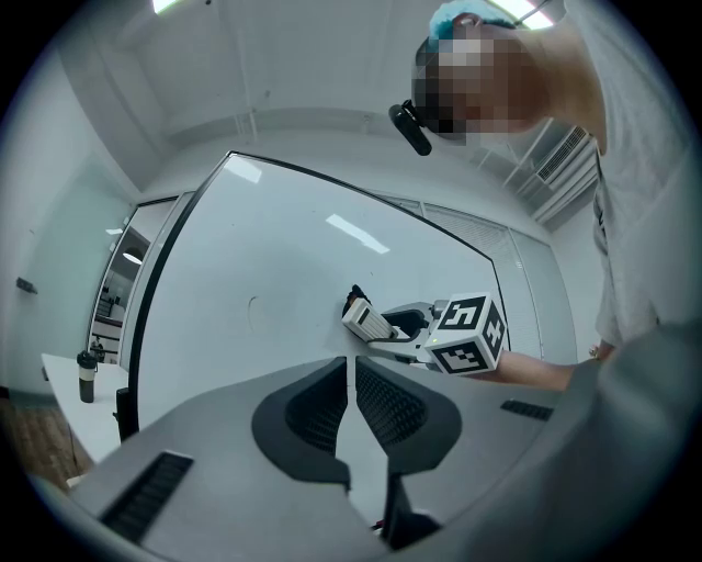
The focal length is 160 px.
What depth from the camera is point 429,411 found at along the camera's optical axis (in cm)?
5.0

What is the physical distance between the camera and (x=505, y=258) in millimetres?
1188

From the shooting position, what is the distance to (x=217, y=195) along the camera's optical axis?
27.3 centimetres

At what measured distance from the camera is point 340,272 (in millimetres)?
335

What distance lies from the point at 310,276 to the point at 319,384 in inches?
9.67

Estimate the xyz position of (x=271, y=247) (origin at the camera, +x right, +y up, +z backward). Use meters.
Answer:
(-0.150, 0.061, -0.292)

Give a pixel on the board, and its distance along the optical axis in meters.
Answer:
[275,287], 0.273 meters

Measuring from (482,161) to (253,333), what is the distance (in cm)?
283.3

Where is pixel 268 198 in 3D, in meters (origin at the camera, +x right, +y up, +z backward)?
(-0.182, 0.180, -0.321)

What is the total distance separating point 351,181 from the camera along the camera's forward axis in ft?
4.119

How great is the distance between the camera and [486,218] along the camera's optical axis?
1301mm

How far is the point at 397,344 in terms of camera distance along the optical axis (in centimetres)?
24.8

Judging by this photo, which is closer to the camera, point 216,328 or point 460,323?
point 460,323

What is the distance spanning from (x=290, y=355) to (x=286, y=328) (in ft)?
0.142

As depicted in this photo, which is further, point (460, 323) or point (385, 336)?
point (385, 336)

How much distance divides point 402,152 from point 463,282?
1.711 meters

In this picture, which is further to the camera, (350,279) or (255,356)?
(350,279)

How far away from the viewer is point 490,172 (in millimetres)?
1691
